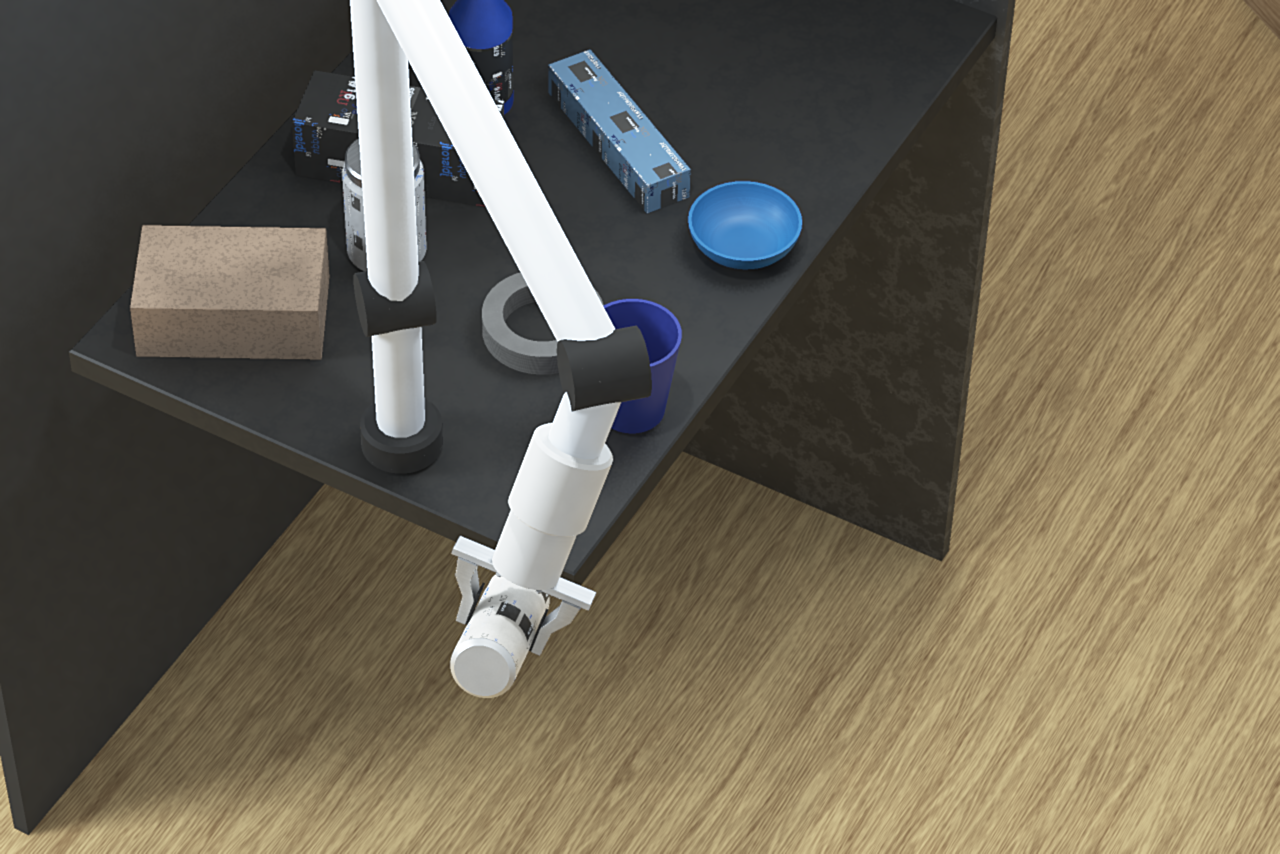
Operator: For this image, determine the depth of the can at (497, 638). (Unit: meters) Digits only.
Robot: 2.81
Operator: Need depth of the box at (619, 131) from the camera. (Unit: meters) Digits only.
Robot: 3.49
Operator: Please compare the bowl at (745, 224) and the spot at (335, 492) and say which is nearer to the camera.
Robot: bowl at (745, 224)
Operator: Nearer to camera: the spot at (266, 709), or the spot at (216, 274)?
Robot: spot at (216, 274)
